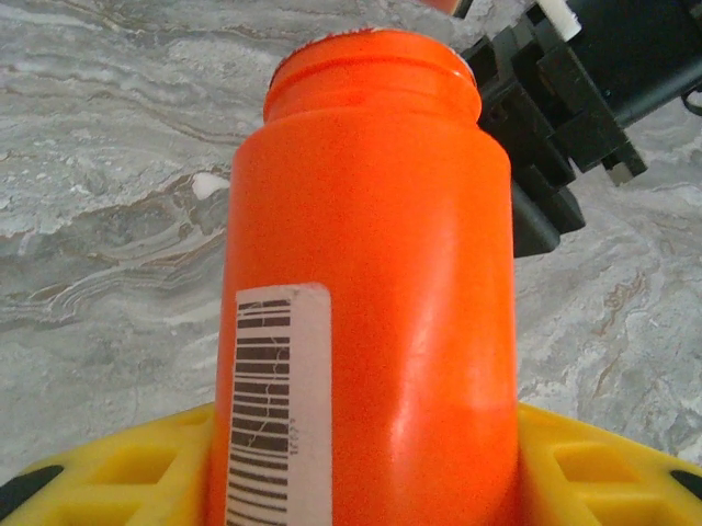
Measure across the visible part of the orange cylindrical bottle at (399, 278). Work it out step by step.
True size ≈ 4.7 cm
Endpoints: (225, 278), (512, 278)
Size in pixels = 512 - 225 = 287 px
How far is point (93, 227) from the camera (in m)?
0.213
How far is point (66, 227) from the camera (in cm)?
20.9
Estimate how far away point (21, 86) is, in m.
0.246
